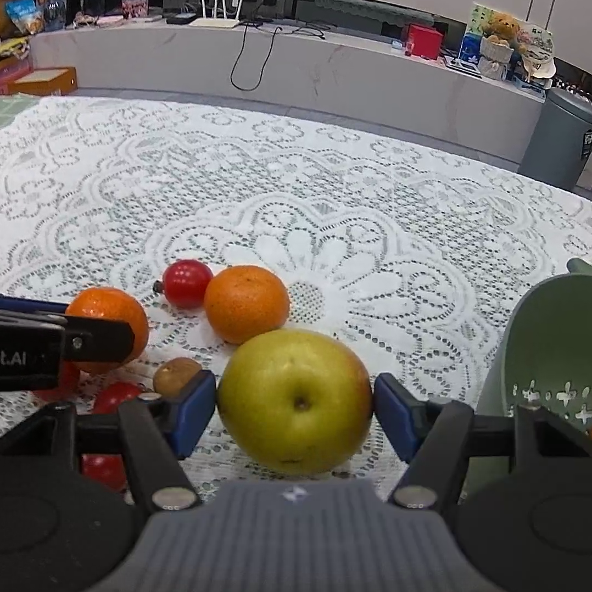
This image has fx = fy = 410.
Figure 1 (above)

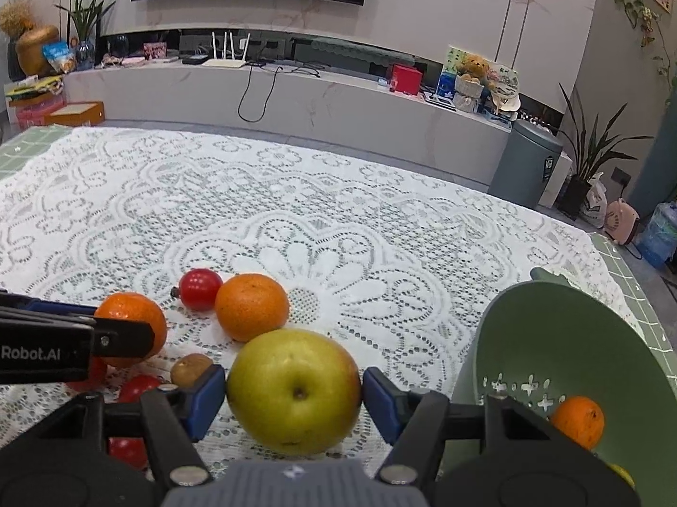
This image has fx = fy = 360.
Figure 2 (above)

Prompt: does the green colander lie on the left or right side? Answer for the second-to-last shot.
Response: right

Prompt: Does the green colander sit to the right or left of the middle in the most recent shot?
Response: right

